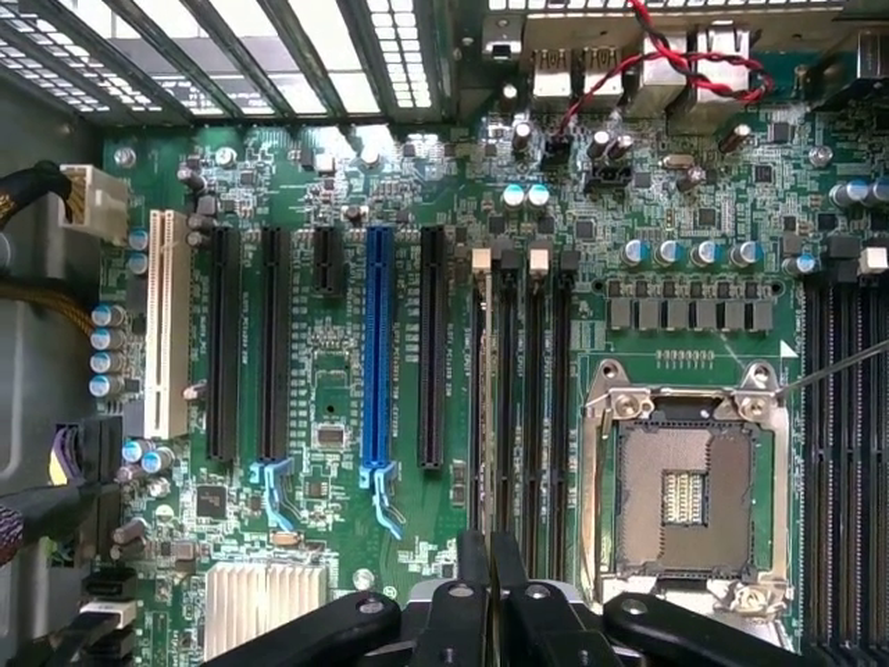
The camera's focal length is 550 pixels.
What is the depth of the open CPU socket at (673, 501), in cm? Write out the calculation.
Real span ≈ 7.5 cm
Endpoints: (585, 501), (786, 503)
Span in the image = √((786 - 585)² + (503 - 501)²) = 201 px
Depth = focal length × real span / span in the image = 550 × 7.5 / 201 = 20.5 cm
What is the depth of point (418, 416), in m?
0.21
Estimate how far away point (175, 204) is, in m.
0.22
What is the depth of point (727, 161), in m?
0.21
